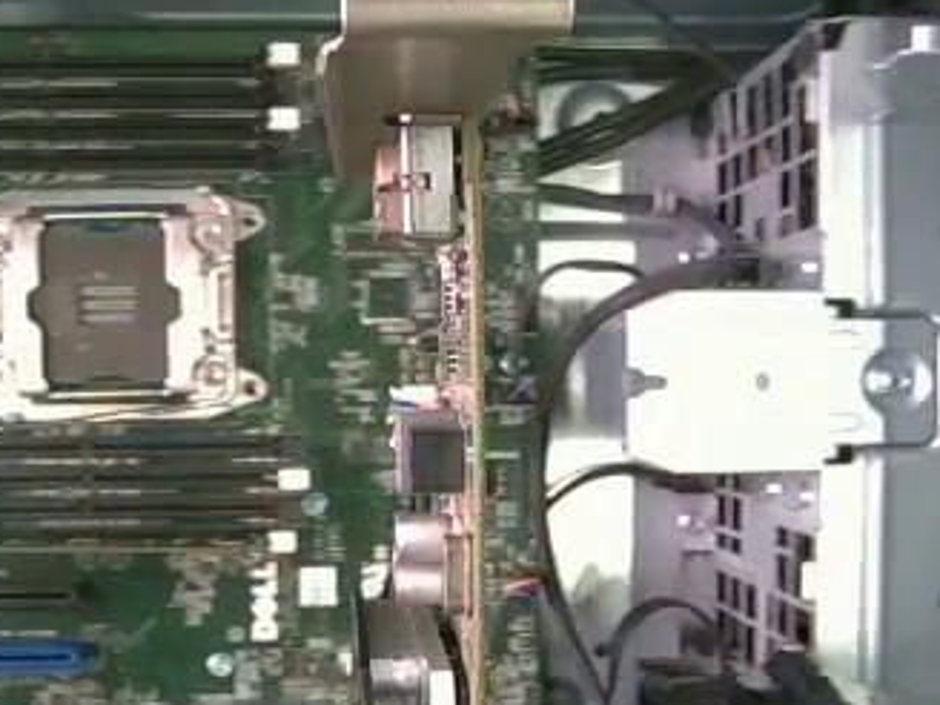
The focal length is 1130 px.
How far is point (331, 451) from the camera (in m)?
0.38
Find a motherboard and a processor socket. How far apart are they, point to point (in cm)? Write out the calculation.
Motherboard: at (47, 408), depth ~ 37.2 cm
Processor socket: at (104, 288), depth ~ 37.1 cm
Difference in the image plane ~ 4.4 cm
Depth difference = 37.2 - 37.1 = 0.1 cm
Total distance = sqrt(difference in the image plane**2 + depth difference**2) = sqrt(4.4**2 + 0.1**2) = 4.4 cm
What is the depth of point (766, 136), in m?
0.34
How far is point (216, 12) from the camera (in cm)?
36.1
